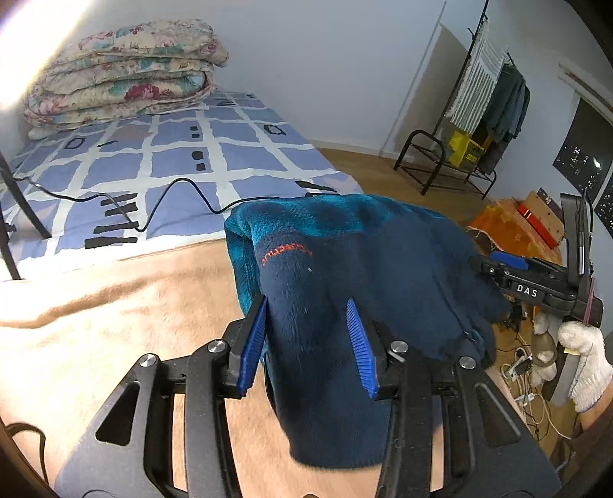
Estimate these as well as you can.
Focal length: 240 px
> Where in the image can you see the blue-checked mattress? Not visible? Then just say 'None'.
column 184, row 153
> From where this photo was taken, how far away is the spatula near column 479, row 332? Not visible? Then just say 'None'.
None
